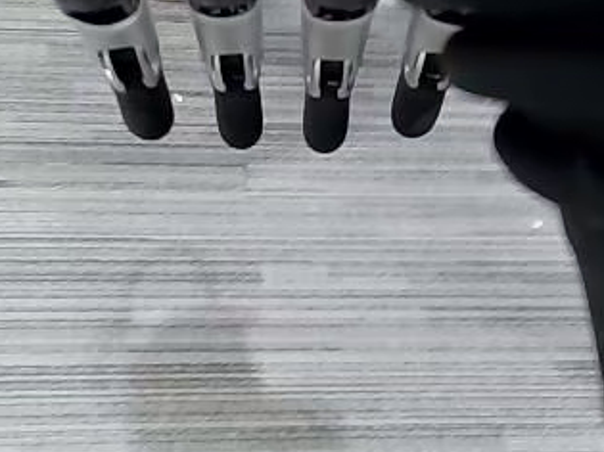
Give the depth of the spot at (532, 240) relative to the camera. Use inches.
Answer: The camera is 27.3 inches from the spot at (532, 240).
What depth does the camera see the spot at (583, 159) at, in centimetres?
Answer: The spot at (583, 159) sits about 5.5 centimetres away.
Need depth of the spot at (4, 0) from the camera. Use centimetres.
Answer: It's 81.0 centimetres away.
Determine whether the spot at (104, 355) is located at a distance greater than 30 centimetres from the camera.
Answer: yep
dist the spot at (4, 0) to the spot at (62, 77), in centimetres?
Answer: Around 15.0 centimetres.
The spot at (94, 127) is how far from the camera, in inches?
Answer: About 28.6 inches from the camera.
